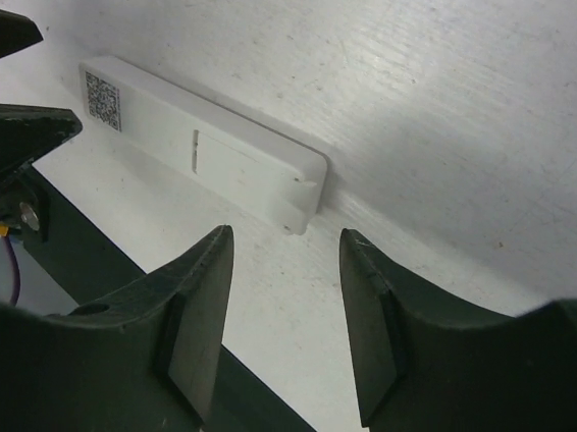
Prompt: sideways move needed to align with the QR sticker?
Response: left: 98 mm

Prompt: How much farther forward along the gripper's axis is the QR sticker than the fingertips?
Response: 92 mm

